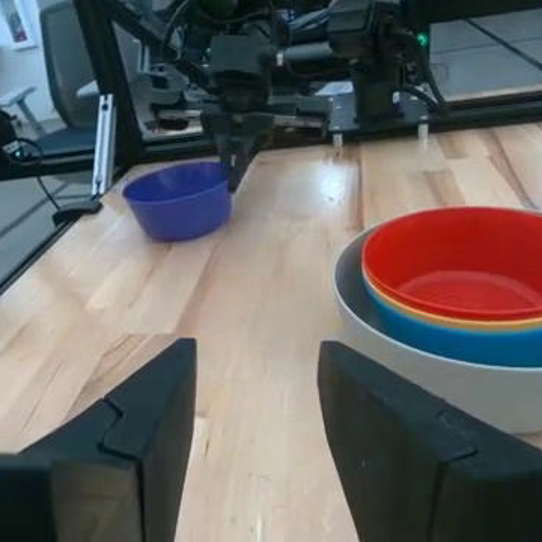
What side-to-side motion aligns the claw with the yellow bowl at [503, 319], in centimeters? Answer in a sentence.
Relative to the jaws, the side-to-side position of the yellow bowl at [503, 319] is 11.8 cm right.
quick check: the light blue bowl at [462, 339] left or right of the tool tip
Answer in a sentence.
Compared with the jaws, the light blue bowl at [462, 339] is off to the right.
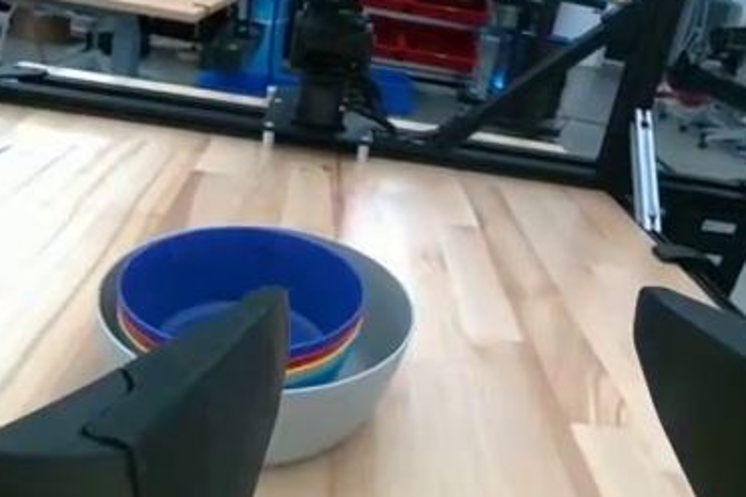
What side-to-side motion aligns the claw with the grey outer bowl at [353, 381], in centimeters? Answer in a sentence.
Relative to the jaws, the side-to-side position of the grey outer bowl at [353, 381] is 3.5 cm left.
quick check: the dark blue bowl at [213, 267] left or right of the tool tip
Answer in a sentence.
Compared with the jaws, the dark blue bowl at [213, 267] is off to the left.
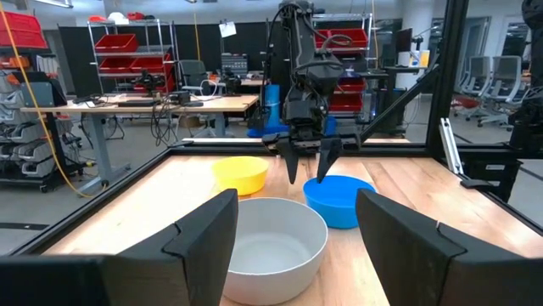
What side-to-side motion aligns the claw with the grey bowl at [271, 246], in centimeters? Answer in a sentence.
Relative to the jaws, the side-to-side position of the grey bowl at [271, 246] is 1.4 cm left.
